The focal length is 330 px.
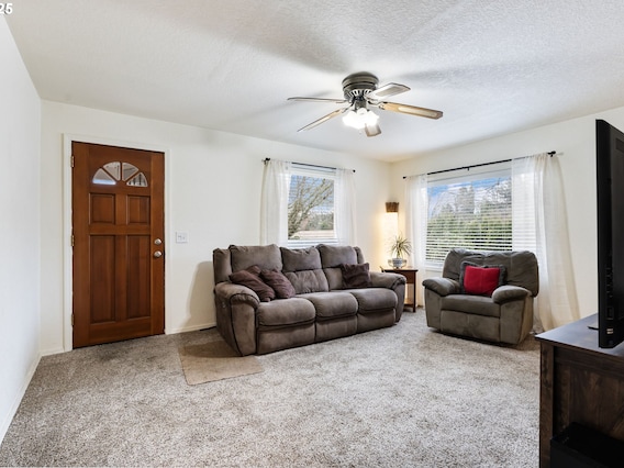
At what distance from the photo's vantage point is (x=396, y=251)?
5.39 metres

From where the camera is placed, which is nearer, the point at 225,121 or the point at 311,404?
the point at 311,404

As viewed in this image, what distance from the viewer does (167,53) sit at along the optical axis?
2.34 meters

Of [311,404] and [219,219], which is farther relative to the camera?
[219,219]

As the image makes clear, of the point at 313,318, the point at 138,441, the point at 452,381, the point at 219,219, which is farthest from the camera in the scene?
the point at 219,219

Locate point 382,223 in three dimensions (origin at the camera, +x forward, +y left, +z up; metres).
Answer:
(5.62, -1.23, 0.18)

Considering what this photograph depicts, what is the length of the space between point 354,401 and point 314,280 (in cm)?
209

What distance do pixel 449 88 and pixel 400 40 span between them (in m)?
0.97

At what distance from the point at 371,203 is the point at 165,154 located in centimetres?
327

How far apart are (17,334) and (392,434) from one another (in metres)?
2.58

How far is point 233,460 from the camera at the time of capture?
5.45 ft

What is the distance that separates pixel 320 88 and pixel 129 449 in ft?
9.45

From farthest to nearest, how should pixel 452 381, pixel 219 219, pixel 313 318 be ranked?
pixel 219 219
pixel 313 318
pixel 452 381

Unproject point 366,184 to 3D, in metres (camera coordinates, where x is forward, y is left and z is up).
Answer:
(5.49, -0.92, 0.85)

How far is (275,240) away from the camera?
4449 millimetres

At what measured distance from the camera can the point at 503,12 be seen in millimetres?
1861

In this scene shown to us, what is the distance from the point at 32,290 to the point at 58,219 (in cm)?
75

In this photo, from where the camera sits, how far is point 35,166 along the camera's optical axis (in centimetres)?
296

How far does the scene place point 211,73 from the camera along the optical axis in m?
2.62

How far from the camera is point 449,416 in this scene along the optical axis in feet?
6.72

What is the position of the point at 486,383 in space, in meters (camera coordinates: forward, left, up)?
(2.49, -1.34, -1.15)

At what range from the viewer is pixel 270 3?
182 centimetres

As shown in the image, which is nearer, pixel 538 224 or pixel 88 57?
pixel 88 57
